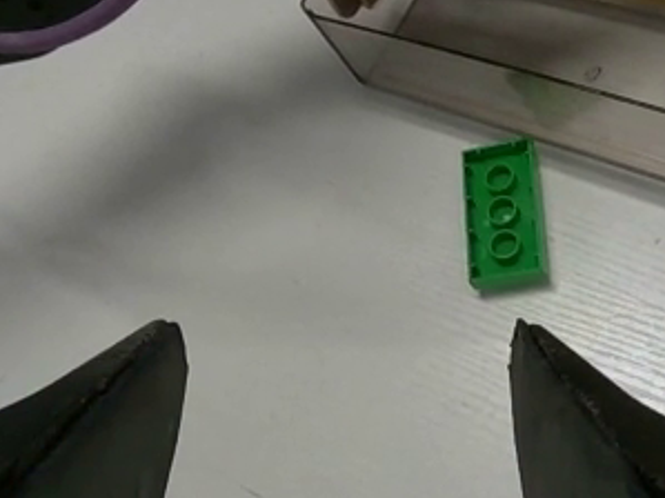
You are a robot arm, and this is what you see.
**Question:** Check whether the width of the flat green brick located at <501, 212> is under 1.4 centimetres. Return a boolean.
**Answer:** false

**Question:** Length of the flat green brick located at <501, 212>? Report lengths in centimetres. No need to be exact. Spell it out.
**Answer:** seven centimetres

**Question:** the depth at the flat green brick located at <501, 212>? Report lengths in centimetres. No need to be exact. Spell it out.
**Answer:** thirty-eight centimetres

